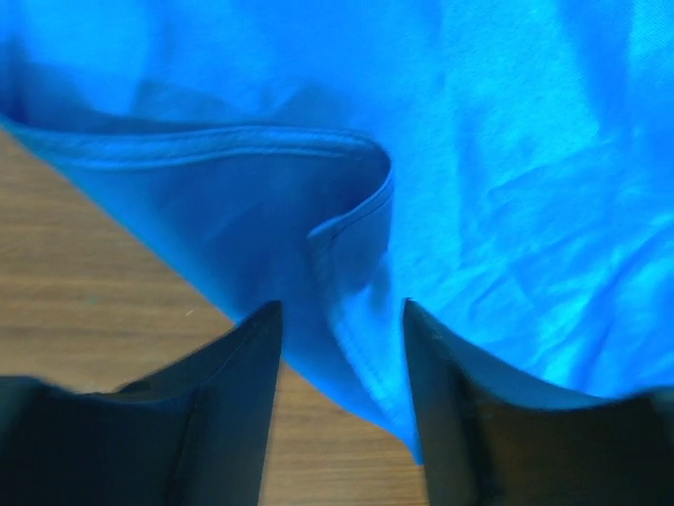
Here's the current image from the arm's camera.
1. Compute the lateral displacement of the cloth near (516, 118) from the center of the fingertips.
right by 5.8 centimeters
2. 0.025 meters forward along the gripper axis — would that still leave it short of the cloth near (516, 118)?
yep
